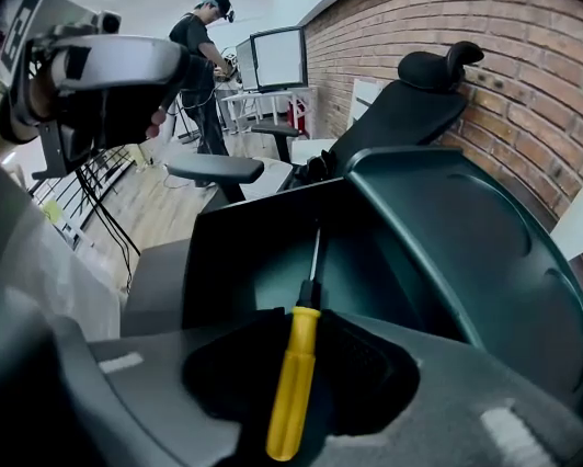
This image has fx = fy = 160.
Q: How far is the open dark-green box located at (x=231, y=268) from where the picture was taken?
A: 13.7 centimeters
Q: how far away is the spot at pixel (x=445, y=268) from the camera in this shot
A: 5.7 centimeters
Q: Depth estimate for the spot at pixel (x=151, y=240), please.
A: 120.5 centimeters
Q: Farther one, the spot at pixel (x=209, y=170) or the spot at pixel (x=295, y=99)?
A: the spot at pixel (x=295, y=99)
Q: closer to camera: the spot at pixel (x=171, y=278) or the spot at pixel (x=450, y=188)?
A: the spot at pixel (x=450, y=188)
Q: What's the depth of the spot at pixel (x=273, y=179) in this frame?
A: 64.0 centimeters
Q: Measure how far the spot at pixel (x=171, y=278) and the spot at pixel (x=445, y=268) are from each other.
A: 20.7 centimeters
